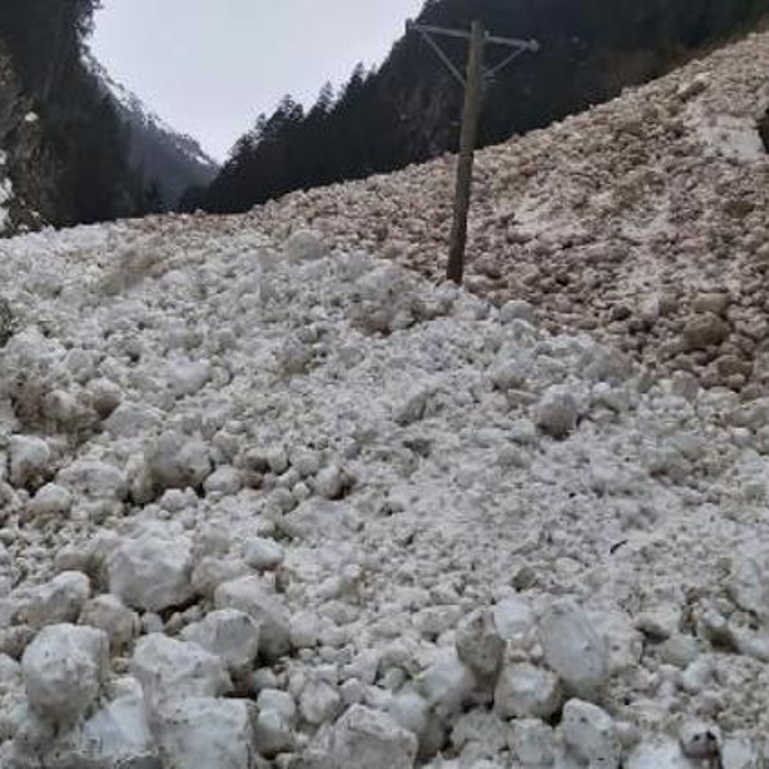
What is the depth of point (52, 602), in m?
5.402
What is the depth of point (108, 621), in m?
5.211
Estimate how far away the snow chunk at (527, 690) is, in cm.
459.4
